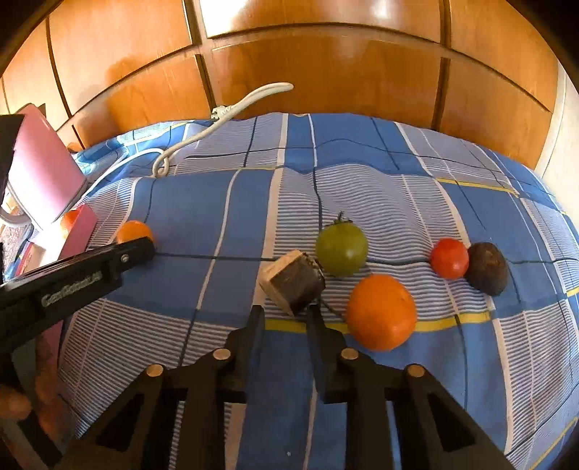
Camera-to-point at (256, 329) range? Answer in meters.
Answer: From where the picture was taken, the point at (256, 329) is about 0.098 m away.
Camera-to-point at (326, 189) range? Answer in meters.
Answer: From where the picture was taken, the point at (326, 189) is about 0.187 m away.
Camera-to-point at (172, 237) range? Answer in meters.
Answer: From where the picture was taken, the point at (172, 237) is about 0.174 m away.
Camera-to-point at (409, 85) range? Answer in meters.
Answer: From where the picture was taken, the point at (409, 85) is about 0.236 m away.
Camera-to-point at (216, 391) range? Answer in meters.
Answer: From where the picture was taken, the point at (216, 391) is about 0.061 m away.
